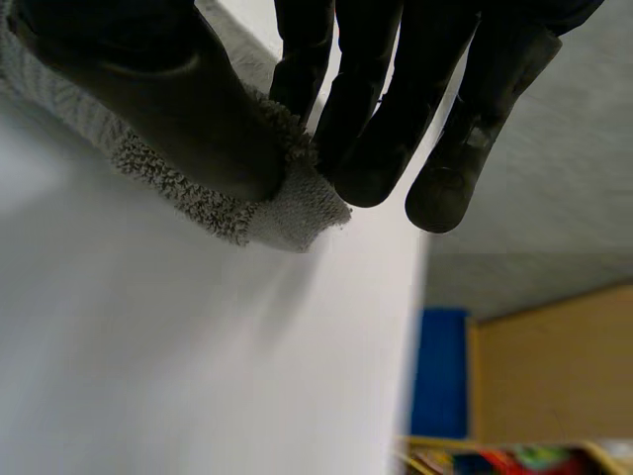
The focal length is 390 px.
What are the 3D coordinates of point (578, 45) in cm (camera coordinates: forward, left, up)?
(53.5, -36.7, 26.2)

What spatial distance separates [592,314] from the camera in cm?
83.2

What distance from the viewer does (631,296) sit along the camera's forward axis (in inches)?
31.49

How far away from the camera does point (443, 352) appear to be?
103.4 centimetres

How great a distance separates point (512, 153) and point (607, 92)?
15.0 centimetres

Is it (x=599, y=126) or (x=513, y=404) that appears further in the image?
(x=513, y=404)

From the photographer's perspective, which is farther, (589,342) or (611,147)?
(589,342)

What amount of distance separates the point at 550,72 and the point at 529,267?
16.53 inches

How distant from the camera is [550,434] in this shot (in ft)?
2.535

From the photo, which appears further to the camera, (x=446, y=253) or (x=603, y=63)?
(x=446, y=253)

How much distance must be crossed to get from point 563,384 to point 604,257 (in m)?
0.275

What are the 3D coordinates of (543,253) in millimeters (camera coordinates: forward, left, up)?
(797, -475, -40)

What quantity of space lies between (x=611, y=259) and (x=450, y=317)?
402 millimetres

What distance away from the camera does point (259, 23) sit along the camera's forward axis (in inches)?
11.04

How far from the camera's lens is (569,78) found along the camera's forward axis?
0.564 meters

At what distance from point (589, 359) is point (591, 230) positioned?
10.92 inches

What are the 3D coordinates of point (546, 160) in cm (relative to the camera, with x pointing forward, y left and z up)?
(65.3, -39.4, 12.4)

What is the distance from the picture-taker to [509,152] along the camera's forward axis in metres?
0.661

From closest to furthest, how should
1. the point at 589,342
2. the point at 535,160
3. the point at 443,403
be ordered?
1. the point at 535,160
2. the point at 589,342
3. the point at 443,403

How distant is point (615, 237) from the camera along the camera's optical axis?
0.724 meters

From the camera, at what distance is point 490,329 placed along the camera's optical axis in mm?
990

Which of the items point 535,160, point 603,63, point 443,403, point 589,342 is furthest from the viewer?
point 443,403

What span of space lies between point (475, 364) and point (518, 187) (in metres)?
0.490
